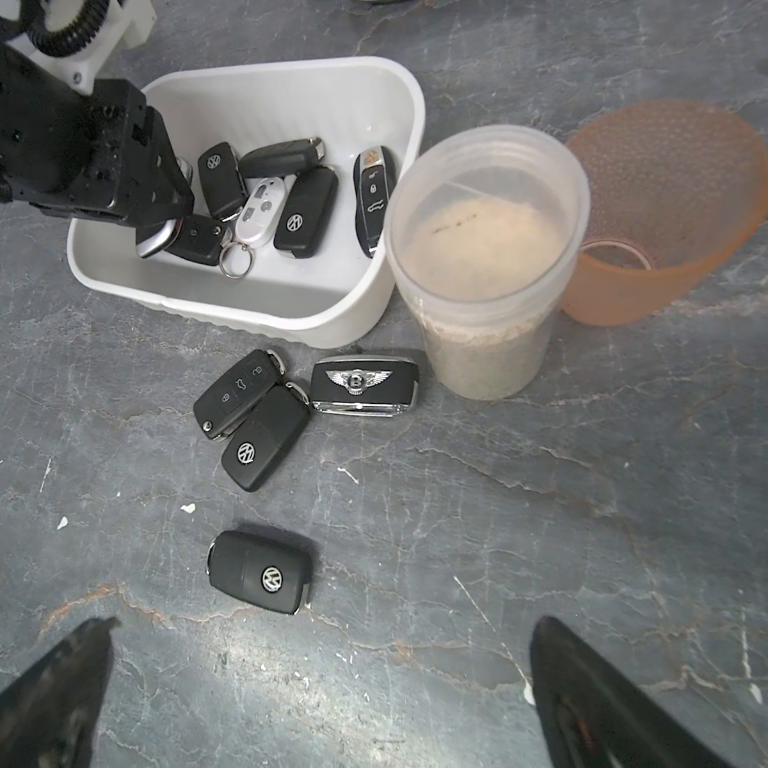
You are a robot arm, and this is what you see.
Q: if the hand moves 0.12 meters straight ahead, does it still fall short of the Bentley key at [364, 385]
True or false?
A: True.
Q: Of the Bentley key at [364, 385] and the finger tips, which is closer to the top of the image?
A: The Bentley key at [364, 385].
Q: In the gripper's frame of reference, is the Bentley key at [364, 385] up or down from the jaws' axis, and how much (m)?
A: 0.027 meters down.
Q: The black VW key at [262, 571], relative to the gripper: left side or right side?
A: Left.
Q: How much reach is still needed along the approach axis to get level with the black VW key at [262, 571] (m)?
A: 0.114 meters.
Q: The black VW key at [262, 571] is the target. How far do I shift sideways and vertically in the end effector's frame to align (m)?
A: 0.036 meters to the left and 0.114 meters down.
